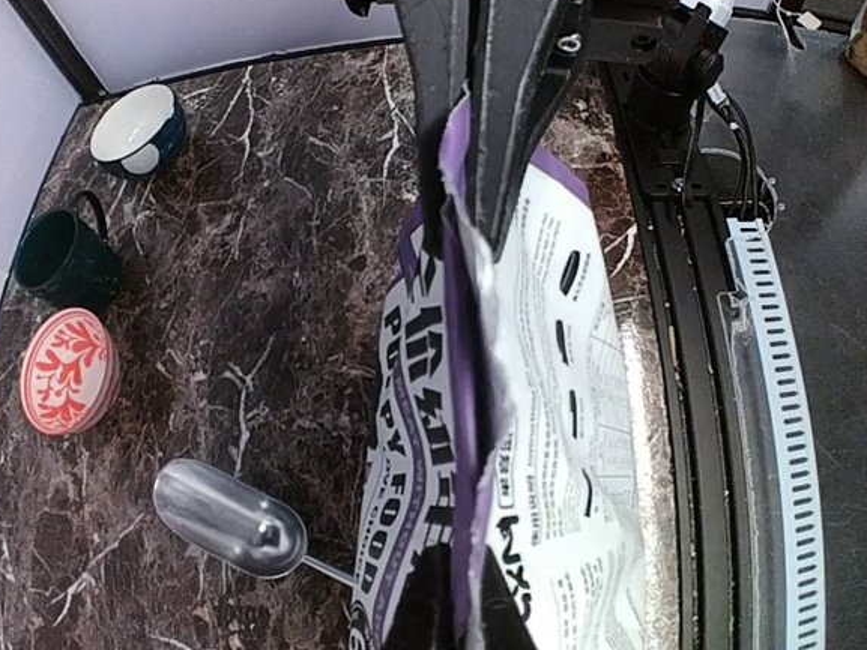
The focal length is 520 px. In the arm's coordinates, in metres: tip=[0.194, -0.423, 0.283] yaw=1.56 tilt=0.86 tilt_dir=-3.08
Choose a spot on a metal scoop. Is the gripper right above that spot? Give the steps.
Metal scoop: at (223, 515)
Where the gripper would land: (488, 532)
Offset right in the image ~ -0.180 m
Offset up in the image ~ 0.004 m
Image right, in the arm's axes = (cos(yaw), sin(yaw)) = (cos(1.56), sin(1.56)) = (0.011, 1.000)
Image up, in the arm's axes = (-sin(yaw), cos(yaw)) = (-1.000, 0.011)
Move = offset right * image right + offset up * image up = -0.180 * (0.011, 1.000) + 0.004 * (-1.000, 0.011) = (-0.006, -0.180) m
Goal = tip + move = (0.194, -0.423) + (-0.006, -0.180) = (0.188, -0.603) m
Length of the move = sqrt((-0.006)**2 + (-0.180)**2) = 0.180 m
Lined up (within 0.02 m)? 0.180 >= 0.02, so no
